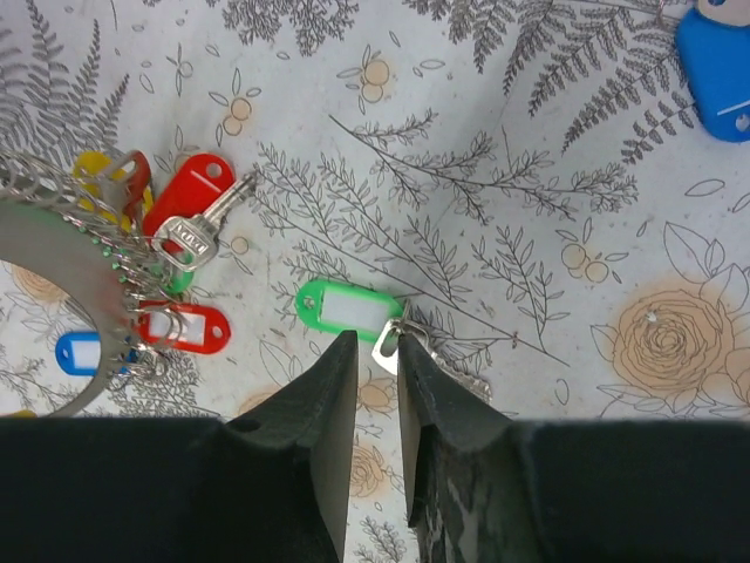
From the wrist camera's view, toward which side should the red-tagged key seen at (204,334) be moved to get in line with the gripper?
right
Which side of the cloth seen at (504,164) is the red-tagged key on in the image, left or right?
left
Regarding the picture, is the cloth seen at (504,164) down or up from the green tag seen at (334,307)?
up
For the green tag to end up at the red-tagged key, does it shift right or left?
left
